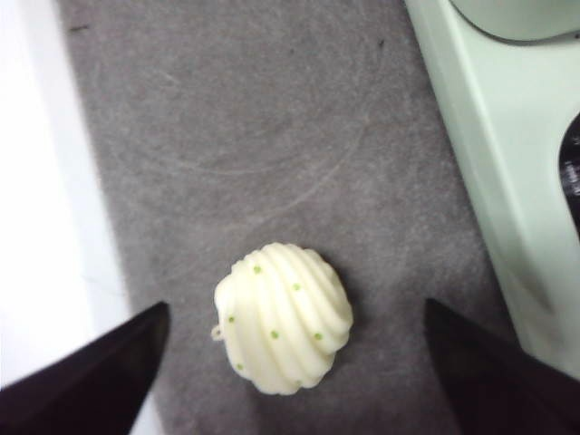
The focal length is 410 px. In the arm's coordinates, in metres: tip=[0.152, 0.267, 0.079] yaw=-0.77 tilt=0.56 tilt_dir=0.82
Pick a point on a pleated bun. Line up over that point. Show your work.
Pleated bun: at (285, 319)
Going straight down, the gripper lands at: (300, 310)
Offset right in the picture ≈ -0.006 m
Offset up in the picture ≈ -0.004 m
Picture right, in the arm's axes = (cos(yaw), sin(yaw)) = (cos(-0.77), sin(-0.77)) = (0.718, -0.696)
Picture up, in the arm's axes = (-sin(yaw), cos(yaw)) = (0.696, 0.718)
Move = offset right · picture right + offset up · picture up = -0.006 · (0.718, -0.696) + (-0.004) · (0.696, 0.718) = (-0.007, 0.001) m
Goal = tip + move = (0.152, 0.267) + (-0.007, 0.001) = (0.145, 0.268) m
Distance to move = √((-0.007)² + 0.001²) = 0.007 m
Lined up before moving (within 0.02 m)? 0.007 < 0.02, so yes
